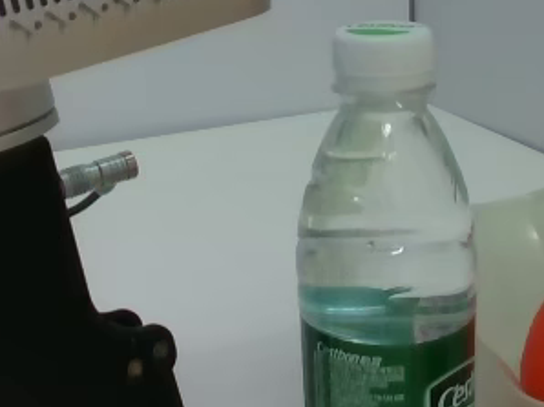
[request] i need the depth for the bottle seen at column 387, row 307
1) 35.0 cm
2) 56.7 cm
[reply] 1
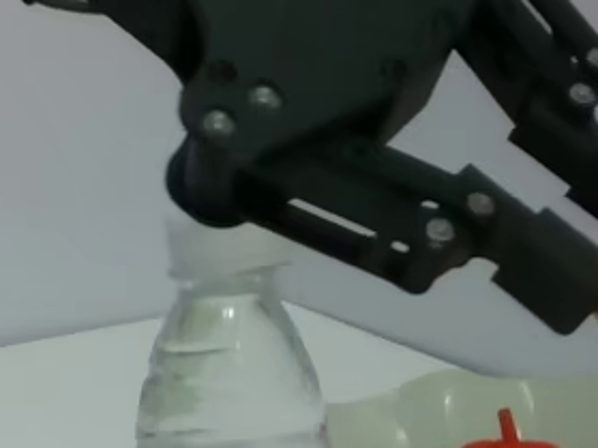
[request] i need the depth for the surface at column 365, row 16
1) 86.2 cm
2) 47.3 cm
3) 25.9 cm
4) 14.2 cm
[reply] 3
